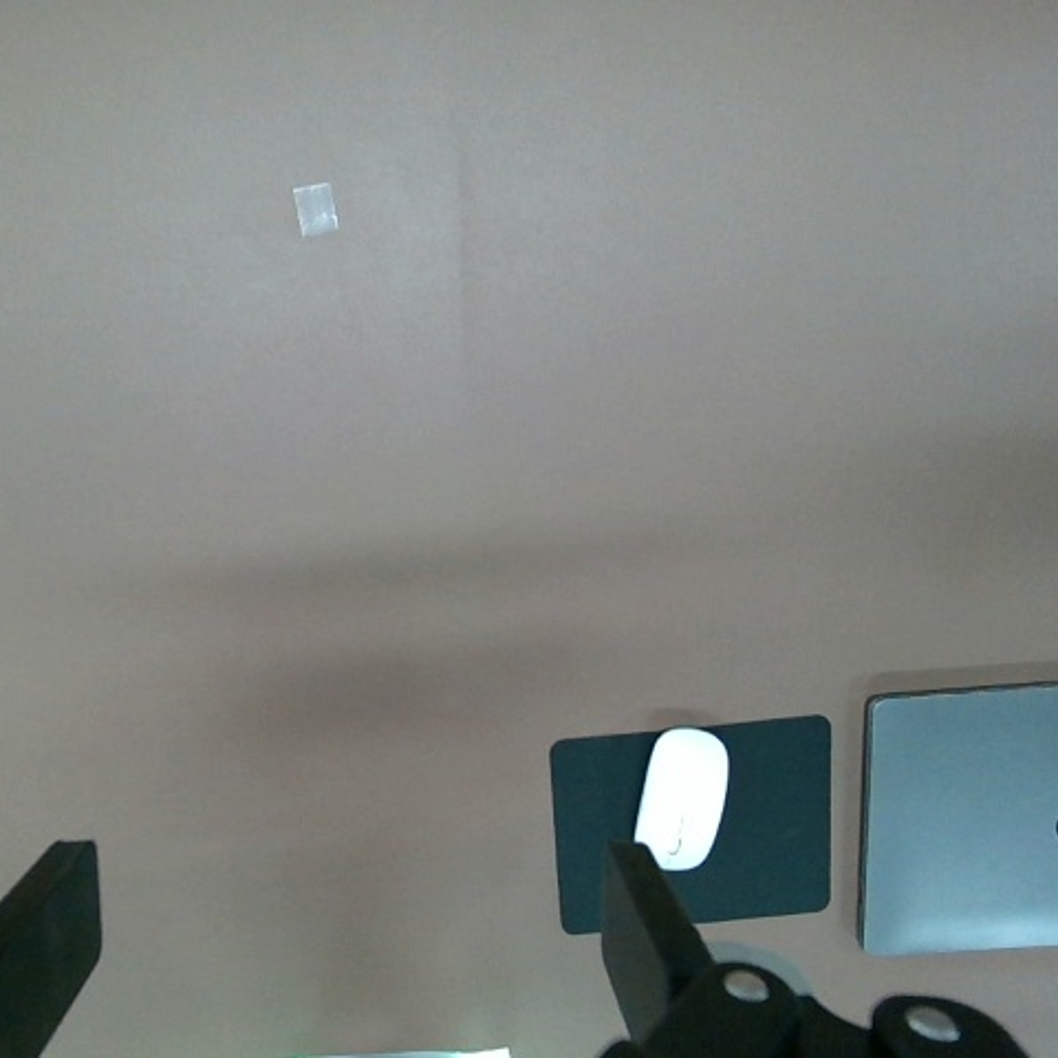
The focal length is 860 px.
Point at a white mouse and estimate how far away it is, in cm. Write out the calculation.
Position in the image: (684, 796)
Opposite edges: (642, 790), (723, 809)
Apparent size = sqrt((723 - 642)**2 + (809 - 790)**2) = 83 px
Real size ~ 6.1 cm
Depth = focal length * real size / apparent size = 860 * 6.1 / 83 = 63.2 cm
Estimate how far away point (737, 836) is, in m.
0.64
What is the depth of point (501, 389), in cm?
57.1
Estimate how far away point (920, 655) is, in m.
0.61
